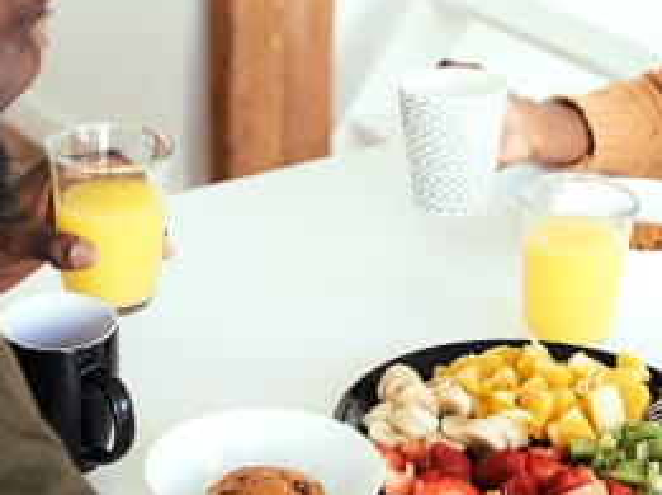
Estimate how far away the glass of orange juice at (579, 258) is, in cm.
131.2
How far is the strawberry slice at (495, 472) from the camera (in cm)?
110.0
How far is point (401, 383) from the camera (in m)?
1.20
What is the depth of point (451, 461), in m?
1.11
